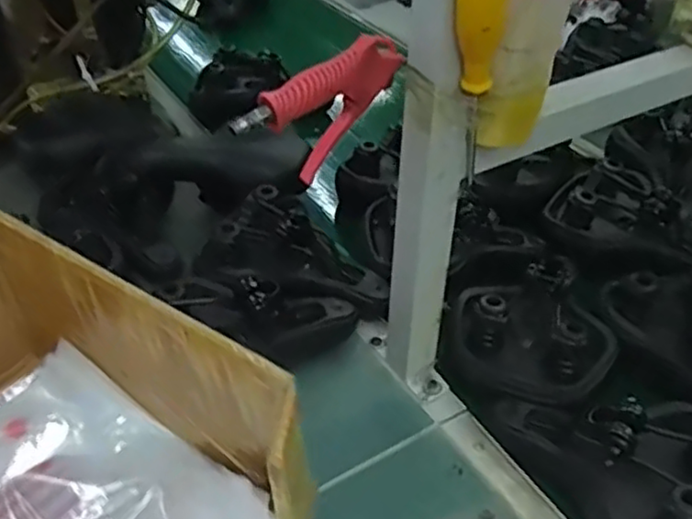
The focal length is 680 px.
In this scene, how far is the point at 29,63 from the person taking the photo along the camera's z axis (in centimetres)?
113.9

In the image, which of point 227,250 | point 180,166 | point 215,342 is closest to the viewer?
point 215,342

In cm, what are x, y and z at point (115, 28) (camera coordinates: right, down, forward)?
(-39.2, -39.2, 116.1)

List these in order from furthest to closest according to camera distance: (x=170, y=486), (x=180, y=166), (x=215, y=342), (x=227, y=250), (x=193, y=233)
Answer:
(x=193, y=233)
(x=180, y=166)
(x=227, y=250)
(x=170, y=486)
(x=215, y=342)

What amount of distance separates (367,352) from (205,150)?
0.369 meters

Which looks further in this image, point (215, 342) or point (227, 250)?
point (227, 250)

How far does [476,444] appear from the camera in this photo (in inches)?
27.80

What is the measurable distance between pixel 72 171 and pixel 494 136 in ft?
2.073

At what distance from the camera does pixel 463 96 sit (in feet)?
1.806

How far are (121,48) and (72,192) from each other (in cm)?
34.6

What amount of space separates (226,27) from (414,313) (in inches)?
42.97

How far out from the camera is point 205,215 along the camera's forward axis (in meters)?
1.030

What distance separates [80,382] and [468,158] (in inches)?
17.80

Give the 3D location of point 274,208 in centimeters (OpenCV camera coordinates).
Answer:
(-9.2, -6.6, 88.2)

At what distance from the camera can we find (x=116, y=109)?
1.183m

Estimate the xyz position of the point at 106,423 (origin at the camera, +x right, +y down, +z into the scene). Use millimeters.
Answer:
(-240, 164, 683)

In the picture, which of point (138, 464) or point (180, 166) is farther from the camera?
point (180, 166)

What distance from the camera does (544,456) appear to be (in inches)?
26.33

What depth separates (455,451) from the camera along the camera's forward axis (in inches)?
27.56

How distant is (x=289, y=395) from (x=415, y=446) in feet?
0.896

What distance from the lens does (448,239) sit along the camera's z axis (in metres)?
0.652

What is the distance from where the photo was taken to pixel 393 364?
76.6 cm

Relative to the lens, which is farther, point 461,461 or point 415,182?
point 461,461
